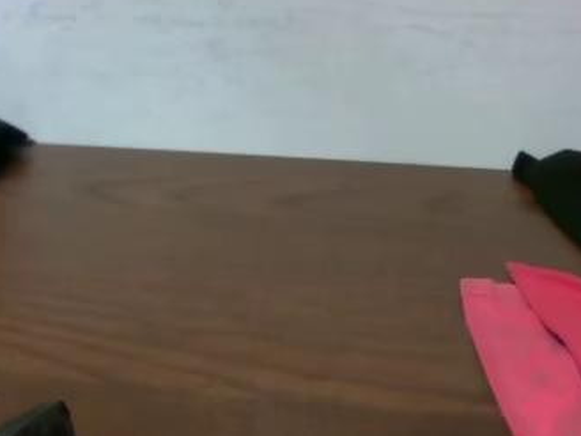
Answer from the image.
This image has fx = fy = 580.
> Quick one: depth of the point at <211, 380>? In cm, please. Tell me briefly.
34.7 cm or so.
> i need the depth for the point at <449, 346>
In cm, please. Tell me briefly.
35.9 cm.
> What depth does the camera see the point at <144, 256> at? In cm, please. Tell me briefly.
Close to 47.3 cm.
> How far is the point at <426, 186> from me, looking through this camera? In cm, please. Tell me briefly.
56.2 cm.
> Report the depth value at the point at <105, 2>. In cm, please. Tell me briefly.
Depth: 60.5 cm.
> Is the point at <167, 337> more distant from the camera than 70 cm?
No.
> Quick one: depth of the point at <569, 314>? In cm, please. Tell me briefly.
That's 35.4 cm.
